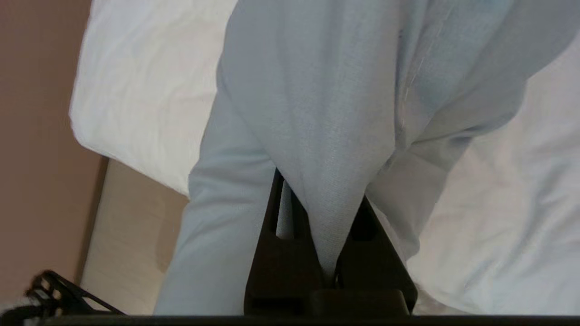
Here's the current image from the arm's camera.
Operator: what depth is the surface at x=528, y=151 at
Roughly is fine.
Robot: 315 mm
Operator: Work out how far the surface at x=53, y=65 is from the surface at x=192, y=58. Roughly is fine.
Robot: 1067 mm
Operator: Please tell me the depth of the surface at x=476, y=158 as seen from the camera. Roughly is fine.
Robot: 337 mm
Operator: For the log: distance between the surface at x=541, y=198 and the surface at x=476, y=158? Roughly is fine.
Robot: 74 mm
